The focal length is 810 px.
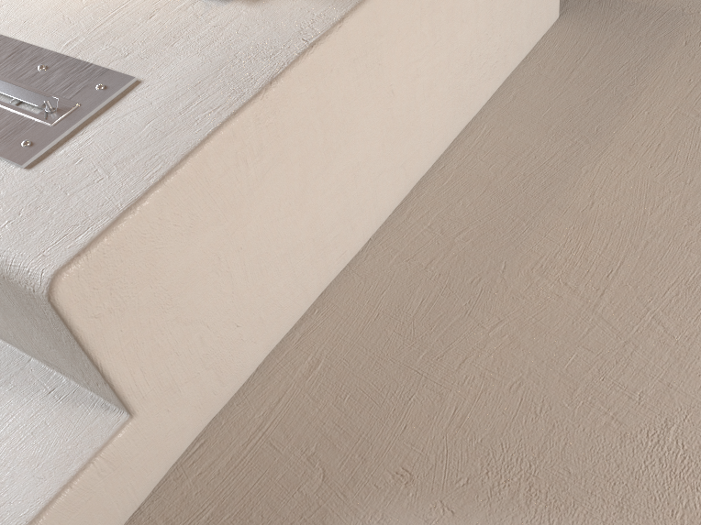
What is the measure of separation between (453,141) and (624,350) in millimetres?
840

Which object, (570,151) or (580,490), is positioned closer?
(580,490)

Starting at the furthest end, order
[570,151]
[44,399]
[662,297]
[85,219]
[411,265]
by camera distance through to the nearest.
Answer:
1. [570,151]
2. [411,265]
3. [662,297]
4. [44,399]
5. [85,219]

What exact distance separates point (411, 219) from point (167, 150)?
78 cm

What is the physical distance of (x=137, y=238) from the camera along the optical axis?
1441 mm

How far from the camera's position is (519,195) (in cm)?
210

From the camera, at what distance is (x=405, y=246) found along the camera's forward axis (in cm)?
205

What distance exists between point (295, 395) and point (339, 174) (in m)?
0.51

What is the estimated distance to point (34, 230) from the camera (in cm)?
142

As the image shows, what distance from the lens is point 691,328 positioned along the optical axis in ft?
5.65

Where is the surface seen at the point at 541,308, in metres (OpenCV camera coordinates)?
(0.44, 0.10, 1.83)

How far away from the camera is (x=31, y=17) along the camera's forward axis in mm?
1970

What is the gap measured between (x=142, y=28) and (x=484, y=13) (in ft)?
2.96

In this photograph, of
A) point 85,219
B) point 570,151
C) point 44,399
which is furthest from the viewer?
point 570,151

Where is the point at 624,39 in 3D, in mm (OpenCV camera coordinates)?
(847, -690, 2481)

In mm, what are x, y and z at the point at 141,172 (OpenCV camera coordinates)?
(-371, -160, 1479)

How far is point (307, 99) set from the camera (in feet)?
5.57

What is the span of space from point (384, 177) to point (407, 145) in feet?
0.37

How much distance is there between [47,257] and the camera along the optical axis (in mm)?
1370

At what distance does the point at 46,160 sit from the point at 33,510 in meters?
0.64

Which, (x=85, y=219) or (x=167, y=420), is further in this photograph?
(x=167, y=420)

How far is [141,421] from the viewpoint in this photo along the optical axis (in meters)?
1.61

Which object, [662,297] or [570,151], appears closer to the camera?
[662,297]
